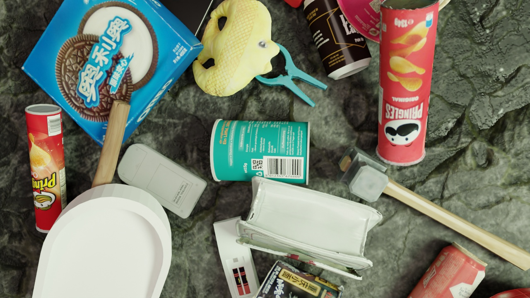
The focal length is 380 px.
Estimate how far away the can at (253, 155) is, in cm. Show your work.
Opposite edges: (209, 150), (309, 153)
Actual size parallel to the image plane ≈ 15.7 cm
Apparent size = √((309 - 209)² + (153 - 150)²) = 100 px
Distance = focal length · actual size / apparent size = 380 · 15.7 / 100 = 59.7 cm
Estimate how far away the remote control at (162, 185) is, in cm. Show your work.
Opposite edges: (122, 156), (197, 201)
Actual size parallel to the image plane ≈ 15.2 cm
Apparent size = √((197 - 122)² + (201 - 156)²) = 87 px
Distance = focal length · actual size / apparent size = 380 · 15.2 / 87 = 66.4 cm
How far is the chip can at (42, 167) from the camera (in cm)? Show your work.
Opposite edges: (35, 104), (47, 232)
Actual size parallel to the image plane ≈ 21.5 cm
Apparent size = √((47 - 35)² + (232 - 104)²) = 129 px
Distance = focal length · actual size / apparent size = 380 · 21.5 / 129 = 63.3 cm
